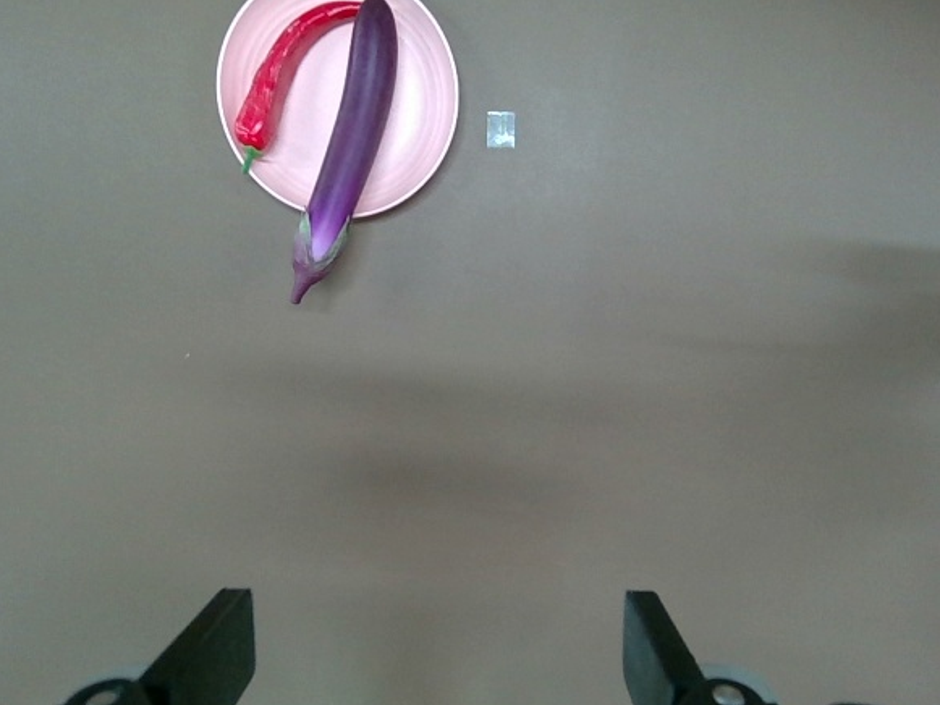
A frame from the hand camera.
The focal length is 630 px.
How far is the long glossy purple eggplant in front of your fingers, counting only the gripper's forward direction, in inches?
=> approximately 13.8 inches
up or down, end-effector frame, gripper line to the long glossy purple eggplant, how far
(in inches)
=> up 9.1 inches
Determine if the long glossy purple eggplant is positioned left of the end effector.
=> yes
